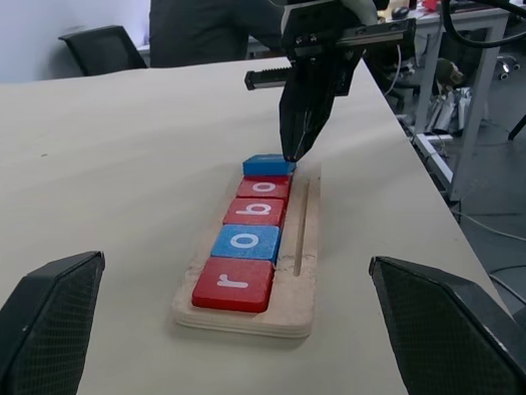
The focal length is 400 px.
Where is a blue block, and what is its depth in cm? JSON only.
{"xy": [239, 241], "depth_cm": 19.5}
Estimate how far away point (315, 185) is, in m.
0.242
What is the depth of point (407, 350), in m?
0.084
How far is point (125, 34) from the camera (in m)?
1.105
